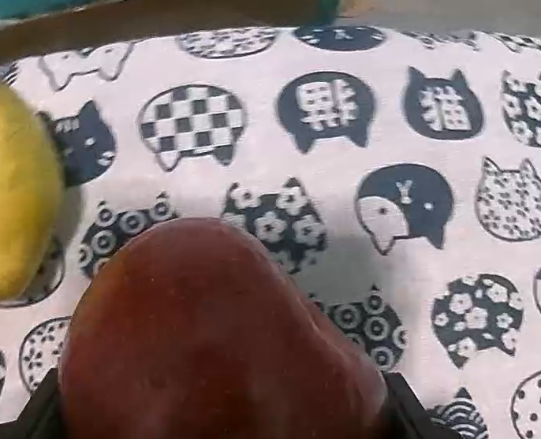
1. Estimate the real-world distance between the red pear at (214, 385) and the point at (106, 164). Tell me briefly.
About 13.2 cm, straight-line.
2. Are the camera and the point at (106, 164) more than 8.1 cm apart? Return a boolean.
true
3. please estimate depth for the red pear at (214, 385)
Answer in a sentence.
That's 7.3 cm.
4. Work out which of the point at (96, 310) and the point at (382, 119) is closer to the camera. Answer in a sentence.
The point at (96, 310) is closer to the camera.
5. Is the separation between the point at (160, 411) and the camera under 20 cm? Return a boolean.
true
